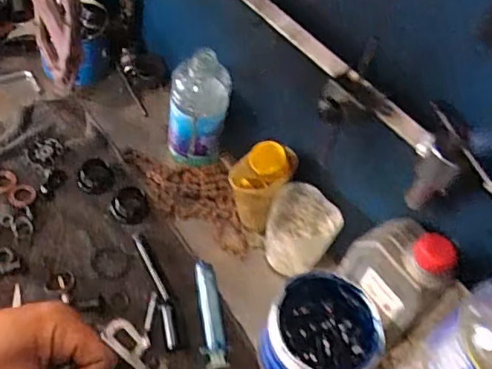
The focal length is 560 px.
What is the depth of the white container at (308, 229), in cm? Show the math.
Edges: (322, 193), (271, 267)
Physical size ≈ 10.2 cm
Size in the image = sqrt((322 - 271)^2 + (267 - 193)^2) = 90 px
Distance = focal length * physical size / size in the image = 560 * 10.2 / 90 = 63.5 cm
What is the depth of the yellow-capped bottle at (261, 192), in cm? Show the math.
Edges: (287, 147), (245, 229)
Physical size ≈ 10.8 cm
Size in the image = sqrt((287 - 245)^2 + (229 - 147)^2) = 92 px
Distance = focal length * physical size / size in the image = 560 * 10.8 / 92 = 65.7 cm
